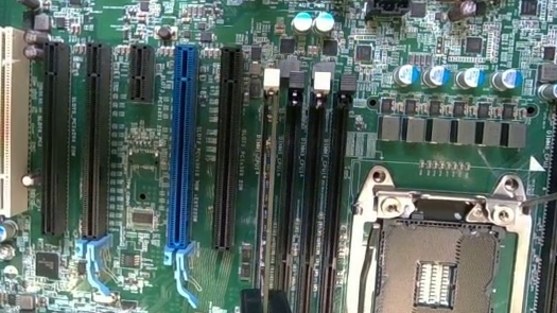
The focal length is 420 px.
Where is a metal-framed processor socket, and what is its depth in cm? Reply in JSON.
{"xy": [438, 283], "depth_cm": 18.7}
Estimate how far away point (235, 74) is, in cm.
18.4
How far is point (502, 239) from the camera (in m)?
0.183
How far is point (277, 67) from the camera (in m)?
0.188
